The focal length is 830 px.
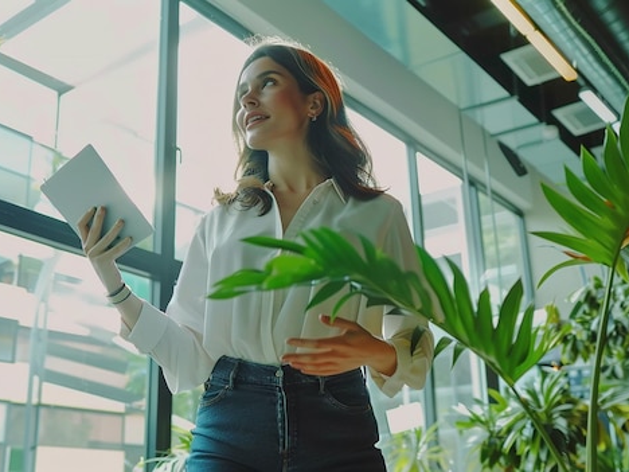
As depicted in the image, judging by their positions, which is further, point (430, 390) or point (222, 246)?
point (430, 390)

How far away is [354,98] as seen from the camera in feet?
20.6

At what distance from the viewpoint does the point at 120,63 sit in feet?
14.2

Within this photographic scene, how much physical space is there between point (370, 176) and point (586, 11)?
2959mm

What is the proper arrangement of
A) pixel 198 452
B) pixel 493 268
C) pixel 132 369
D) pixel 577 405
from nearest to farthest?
pixel 198 452 → pixel 132 369 → pixel 577 405 → pixel 493 268

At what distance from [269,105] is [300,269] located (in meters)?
0.80

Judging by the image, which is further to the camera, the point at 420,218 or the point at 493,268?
the point at 493,268

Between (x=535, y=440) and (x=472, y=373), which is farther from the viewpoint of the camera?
(x=472, y=373)

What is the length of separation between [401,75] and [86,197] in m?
5.48

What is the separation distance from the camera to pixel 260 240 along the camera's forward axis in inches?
35.5

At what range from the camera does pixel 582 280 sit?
857 cm

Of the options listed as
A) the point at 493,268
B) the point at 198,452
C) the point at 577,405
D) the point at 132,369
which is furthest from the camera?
the point at 493,268

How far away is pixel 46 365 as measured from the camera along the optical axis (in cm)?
356

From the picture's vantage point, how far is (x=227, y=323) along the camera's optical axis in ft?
4.75

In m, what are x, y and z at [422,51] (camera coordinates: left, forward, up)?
(-0.75, 5.75, 1.28)

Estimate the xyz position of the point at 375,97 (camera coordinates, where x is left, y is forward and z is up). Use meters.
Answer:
(-0.46, 6.26, 1.05)

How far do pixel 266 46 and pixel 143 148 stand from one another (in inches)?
105

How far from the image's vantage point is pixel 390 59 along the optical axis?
21.6 feet

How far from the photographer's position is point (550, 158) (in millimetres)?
7776

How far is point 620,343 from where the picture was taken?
17.9ft

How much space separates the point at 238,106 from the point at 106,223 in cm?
42

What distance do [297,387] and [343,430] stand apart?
0.10 m

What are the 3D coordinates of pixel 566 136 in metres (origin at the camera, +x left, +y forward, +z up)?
(-2.26, 7.44, 0.89)
